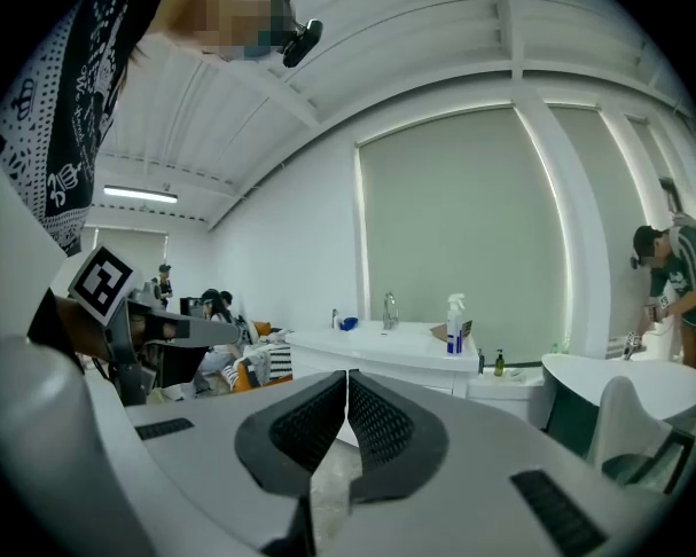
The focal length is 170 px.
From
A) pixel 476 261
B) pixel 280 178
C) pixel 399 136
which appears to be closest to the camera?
pixel 476 261

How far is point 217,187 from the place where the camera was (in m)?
2.23

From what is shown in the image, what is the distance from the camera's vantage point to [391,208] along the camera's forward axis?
140.9cm

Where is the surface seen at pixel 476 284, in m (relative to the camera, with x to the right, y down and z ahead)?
(0.906, 0.038, 1.051)

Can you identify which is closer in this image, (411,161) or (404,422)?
(404,422)

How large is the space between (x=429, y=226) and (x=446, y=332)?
80.8 cm

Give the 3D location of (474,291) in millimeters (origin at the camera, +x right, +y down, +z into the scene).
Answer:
(892, 87, 1058)

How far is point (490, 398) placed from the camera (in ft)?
2.47

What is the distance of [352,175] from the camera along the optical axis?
145.8 cm

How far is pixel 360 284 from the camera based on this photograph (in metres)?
1.41

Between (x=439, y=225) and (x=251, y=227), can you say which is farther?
(x=251, y=227)

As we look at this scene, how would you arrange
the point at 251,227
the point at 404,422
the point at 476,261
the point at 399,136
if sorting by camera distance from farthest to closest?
the point at 251,227
the point at 399,136
the point at 476,261
the point at 404,422

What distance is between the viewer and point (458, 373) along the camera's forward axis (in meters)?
0.53

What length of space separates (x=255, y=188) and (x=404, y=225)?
2.50 meters

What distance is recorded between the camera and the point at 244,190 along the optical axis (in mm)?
2404

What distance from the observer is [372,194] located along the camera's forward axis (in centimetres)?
151.2

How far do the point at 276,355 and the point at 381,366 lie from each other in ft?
3.19

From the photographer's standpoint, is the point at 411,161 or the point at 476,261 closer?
the point at 476,261

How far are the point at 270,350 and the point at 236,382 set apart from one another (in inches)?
14.78

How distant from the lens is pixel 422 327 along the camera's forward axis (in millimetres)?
1020

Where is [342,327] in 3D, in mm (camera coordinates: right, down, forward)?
(-43, 365, 1253)

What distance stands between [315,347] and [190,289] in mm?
3997

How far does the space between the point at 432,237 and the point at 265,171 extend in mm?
2341
